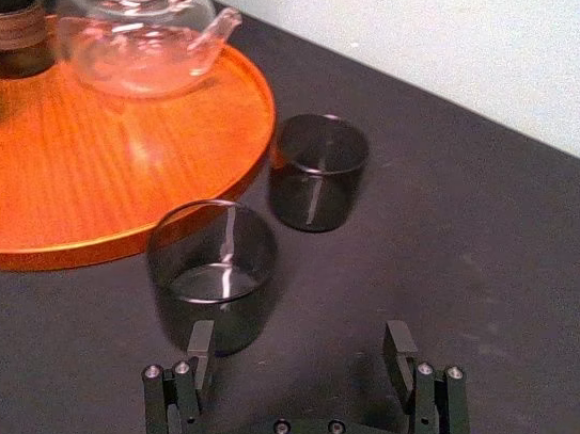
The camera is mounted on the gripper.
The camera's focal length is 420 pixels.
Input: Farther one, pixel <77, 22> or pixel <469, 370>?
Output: pixel <77, 22>
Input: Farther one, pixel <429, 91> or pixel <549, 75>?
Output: pixel <429, 91>
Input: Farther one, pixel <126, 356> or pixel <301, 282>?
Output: pixel <301, 282>
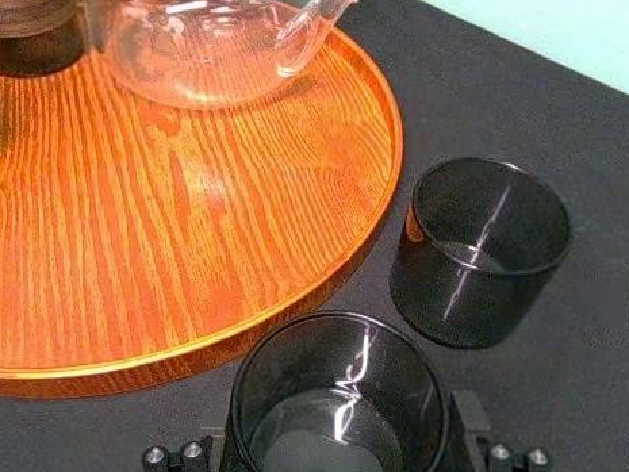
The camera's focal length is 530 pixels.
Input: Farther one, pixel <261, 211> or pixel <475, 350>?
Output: pixel <261, 211>
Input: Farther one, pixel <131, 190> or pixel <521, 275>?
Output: pixel <131, 190>
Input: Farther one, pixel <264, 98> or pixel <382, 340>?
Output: pixel <264, 98>
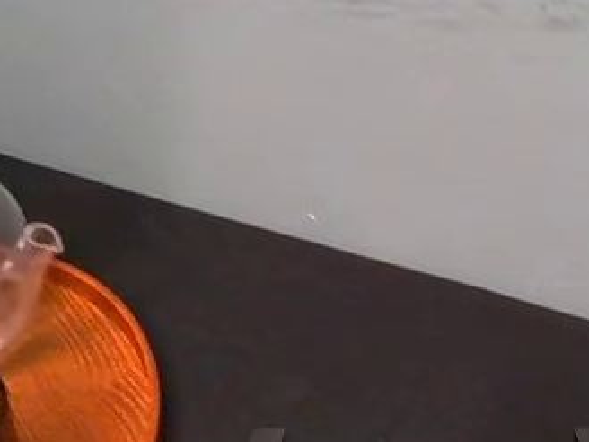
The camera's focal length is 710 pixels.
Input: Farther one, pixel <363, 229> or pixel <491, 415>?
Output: pixel <363, 229>
